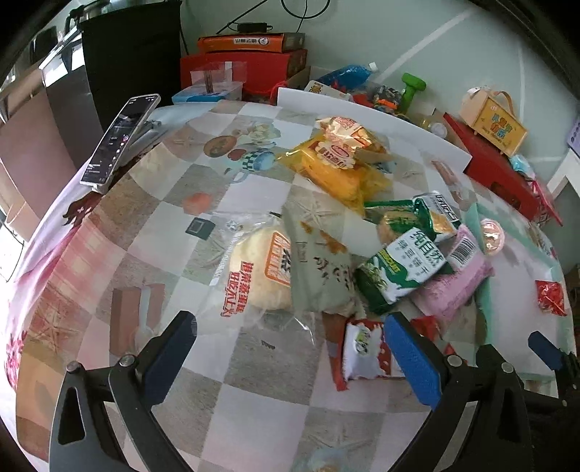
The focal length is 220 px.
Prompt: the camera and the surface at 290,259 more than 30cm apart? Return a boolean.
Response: false

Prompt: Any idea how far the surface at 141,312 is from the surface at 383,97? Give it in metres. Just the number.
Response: 0.670

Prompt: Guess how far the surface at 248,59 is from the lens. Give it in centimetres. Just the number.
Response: 37.7

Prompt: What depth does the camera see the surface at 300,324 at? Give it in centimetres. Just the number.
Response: 16.0

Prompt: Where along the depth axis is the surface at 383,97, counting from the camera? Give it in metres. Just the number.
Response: 0.458

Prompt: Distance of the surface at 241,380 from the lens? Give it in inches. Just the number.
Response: 5.3

